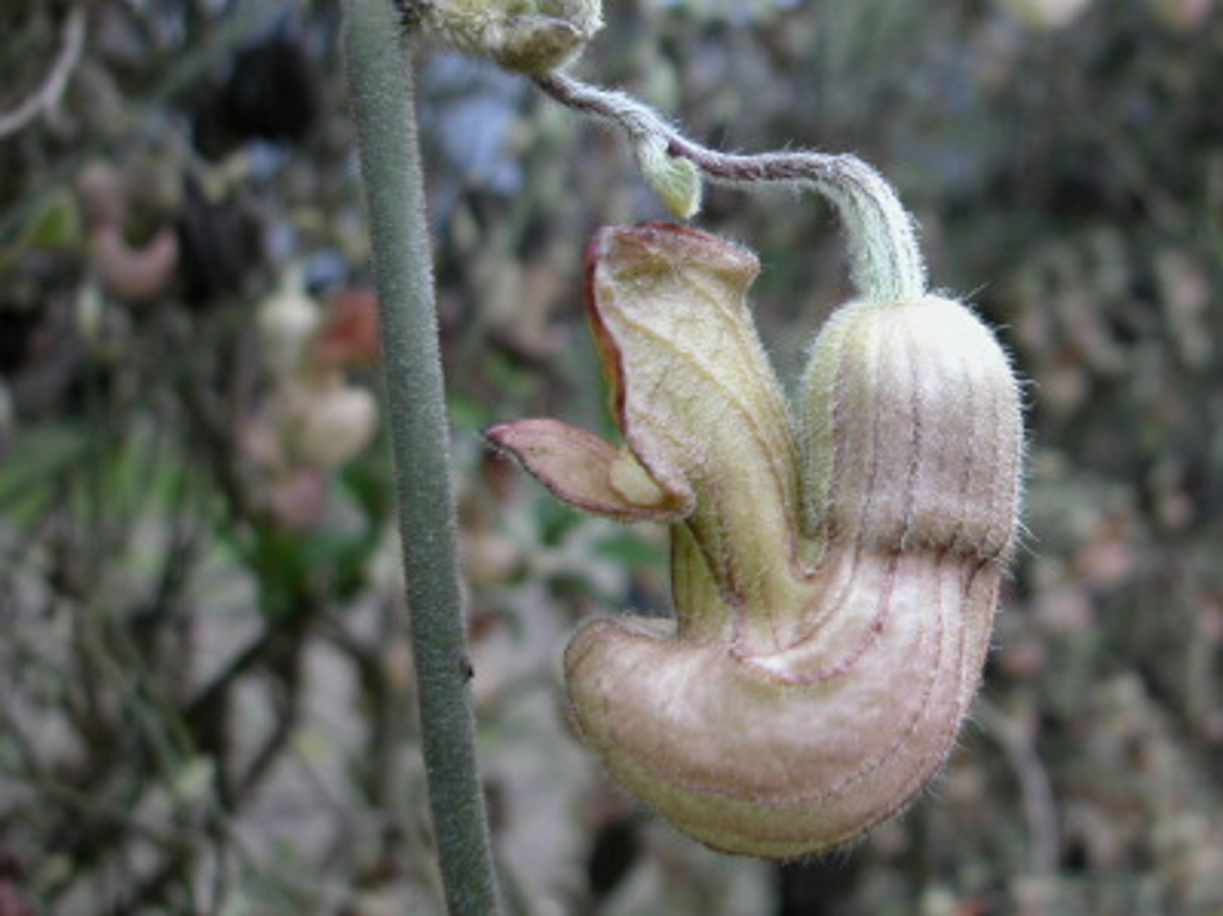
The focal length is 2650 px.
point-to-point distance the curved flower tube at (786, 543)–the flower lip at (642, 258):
1.8cm
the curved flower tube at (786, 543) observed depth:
14.6cm
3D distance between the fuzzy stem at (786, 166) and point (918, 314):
1.1cm
